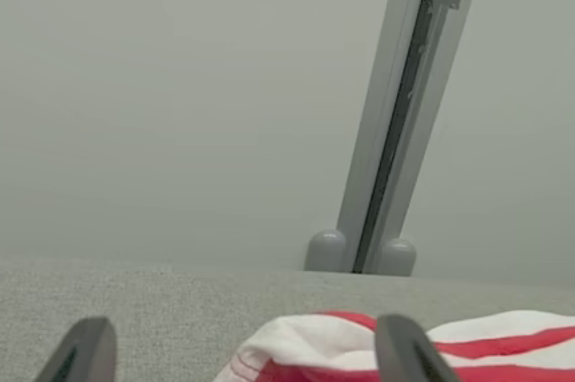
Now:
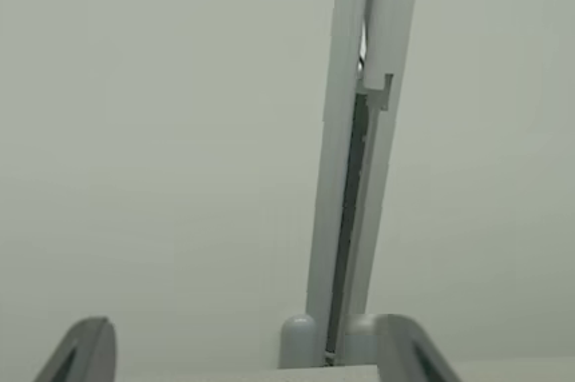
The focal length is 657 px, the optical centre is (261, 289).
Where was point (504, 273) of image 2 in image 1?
[554, 207]
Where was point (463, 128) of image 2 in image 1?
[536, 39]
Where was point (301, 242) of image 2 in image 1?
[342, 148]
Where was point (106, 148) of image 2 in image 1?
[143, 18]
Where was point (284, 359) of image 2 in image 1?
[312, 269]
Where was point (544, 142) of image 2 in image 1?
out of view
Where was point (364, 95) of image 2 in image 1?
out of view
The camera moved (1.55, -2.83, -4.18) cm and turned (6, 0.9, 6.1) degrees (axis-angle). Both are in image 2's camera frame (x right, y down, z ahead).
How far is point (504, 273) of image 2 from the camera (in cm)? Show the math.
In image 1: (554, 207)
Lens distortion: small
Corrected for the turn = (554, 207) rotated by (-6, -0.9, -6.1) degrees = (532, 247)
Disparity in x = 532 - 504 = 28 px
Pixels from centre = 532 - 261 = 271 px
Depth = (focal length * move right - pixels from centre * move ahead) / disparity = (657 * 1.55 - 271 * (-4.18)) / 28 = (1018.35 - (-1132.78)) / 28 = 2151.13 / 28 = 76.8 cm
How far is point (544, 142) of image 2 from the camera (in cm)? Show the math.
In image 1: out of view, so can't triangulate
Depth: about 69.0 cm
